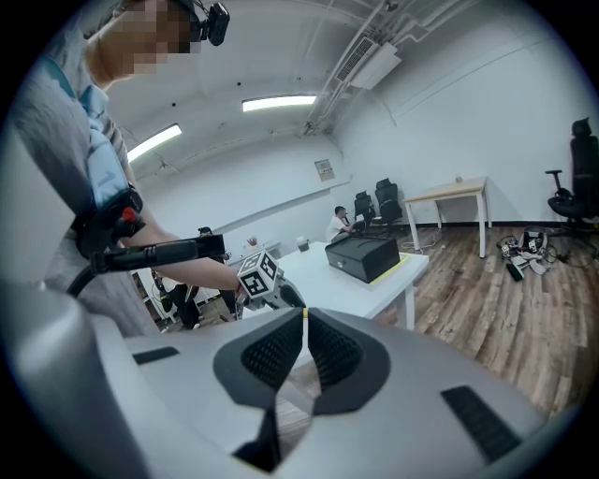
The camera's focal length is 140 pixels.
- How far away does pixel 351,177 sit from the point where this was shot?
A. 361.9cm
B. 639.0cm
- A.
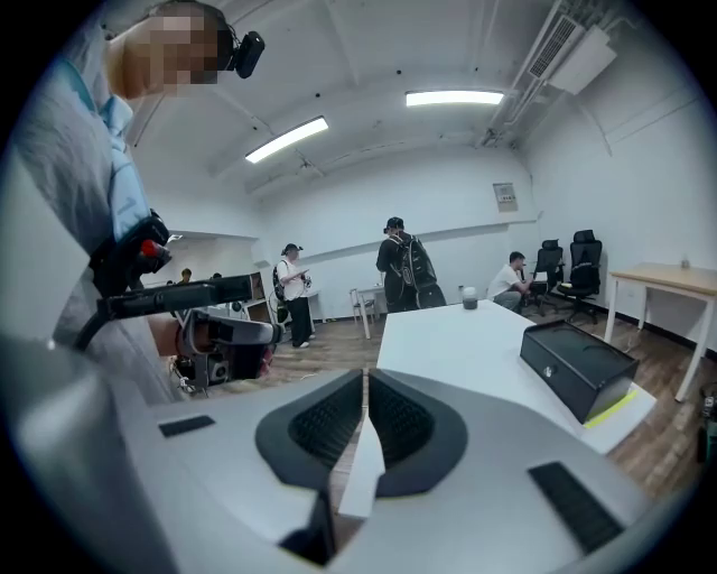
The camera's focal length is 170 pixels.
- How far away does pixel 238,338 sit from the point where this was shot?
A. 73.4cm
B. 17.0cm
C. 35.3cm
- B.
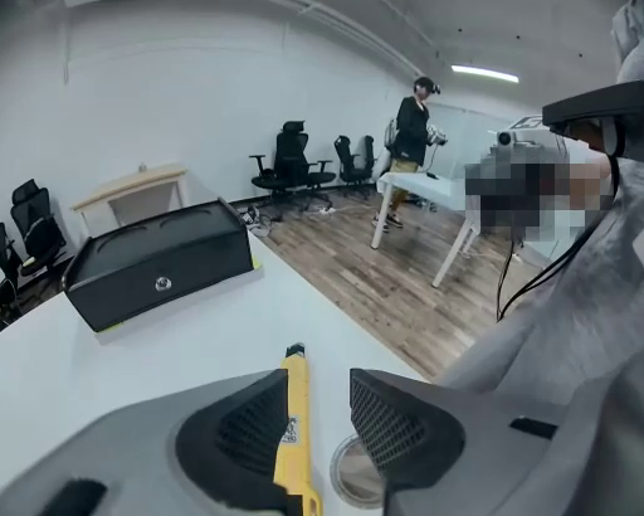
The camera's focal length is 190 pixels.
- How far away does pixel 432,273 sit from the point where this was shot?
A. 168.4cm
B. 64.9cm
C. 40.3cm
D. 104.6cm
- A.
